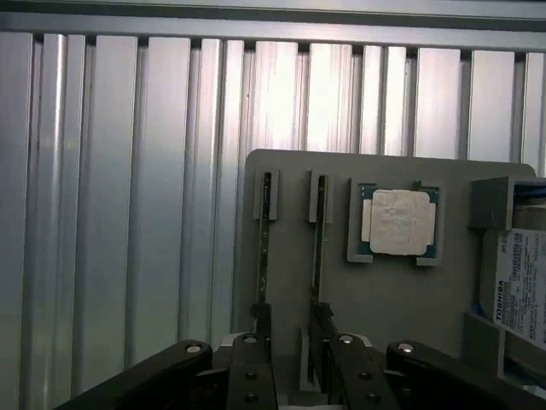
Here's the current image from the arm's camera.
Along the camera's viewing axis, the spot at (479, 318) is 21.9 centimeters out.
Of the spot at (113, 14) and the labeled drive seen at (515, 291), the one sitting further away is the spot at (113, 14).
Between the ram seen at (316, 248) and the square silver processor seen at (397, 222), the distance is 5.6 centimeters.
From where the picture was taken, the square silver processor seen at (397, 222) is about 22.2 centimeters away.
